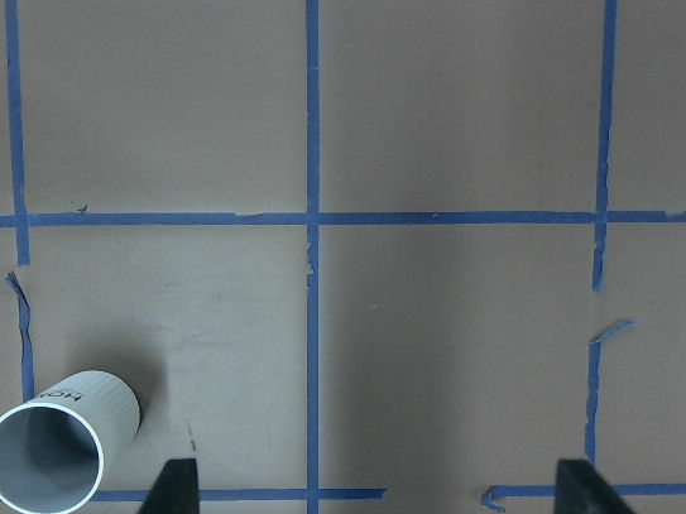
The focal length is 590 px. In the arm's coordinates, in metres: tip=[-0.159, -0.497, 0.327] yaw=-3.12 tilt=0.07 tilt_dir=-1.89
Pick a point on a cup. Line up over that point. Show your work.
Cup: at (43, 457)
Where the gripper would land: (335, 313)
Gap right in the picture: about -0.230 m
Gap up in the picture: about -0.103 m
Picture right, in the arm's axes = (cos(yaw), sin(yaw)) = (cos(-3.12), sin(-3.12)) = (-1.000, -0.022)
Picture up, in the arm's axes = (-sin(yaw), cos(yaw)) = (0.022, -1.000)
Move = gap right * picture right + gap up * picture up = -0.230 * (-1.000, -0.022) + (-0.103) * (0.022, -1.000) = (0.228, 0.108) m
Goal = tip + move = (-0.159, -0.497) + (0.228, 0.108) = (0.069, -0.389) m
Length of the move = sqrt(0.228^2 + 0.108^2) = 0.252 m
Lined up before moving (within 0.02 m)? 0.252 >= 0.02, so no
